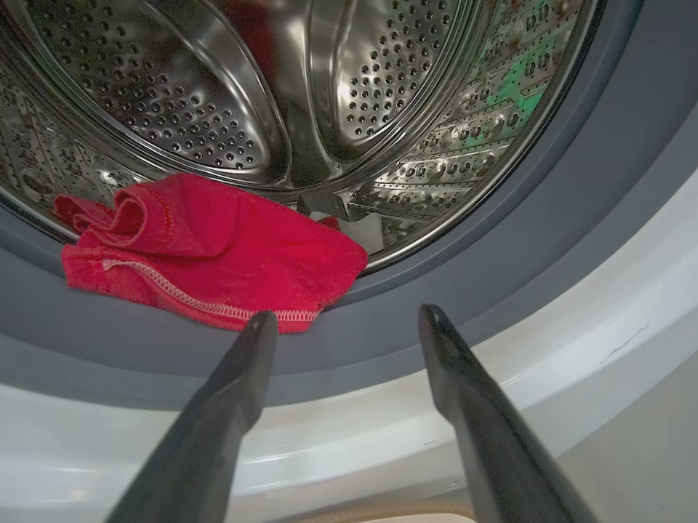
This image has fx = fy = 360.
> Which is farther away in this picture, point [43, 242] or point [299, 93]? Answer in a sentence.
Point [299, 93] is more distant.
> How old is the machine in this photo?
The photo can't show how old the machine is.
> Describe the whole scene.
A gripper with two dark fingers is in front of the open round door of a washing machine. A piece of red fabric with light stitching lies over the grey rim of the opening. Behind it is a shiny metal drum full of small holes.
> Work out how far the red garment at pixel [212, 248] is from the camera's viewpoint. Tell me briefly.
19.6 centimeters, roughly.
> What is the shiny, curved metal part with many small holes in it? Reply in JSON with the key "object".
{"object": "washing machine drum"}
